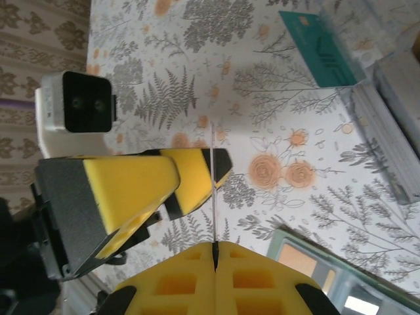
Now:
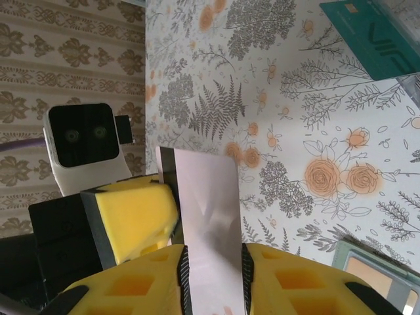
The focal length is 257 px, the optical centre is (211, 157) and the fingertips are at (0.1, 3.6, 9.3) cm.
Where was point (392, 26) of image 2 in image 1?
[334, 43]
